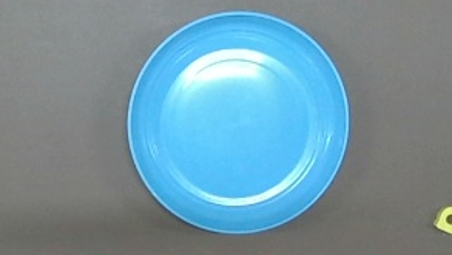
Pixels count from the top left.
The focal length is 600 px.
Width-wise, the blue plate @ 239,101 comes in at 197 mm.
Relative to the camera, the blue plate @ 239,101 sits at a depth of 547 mm.
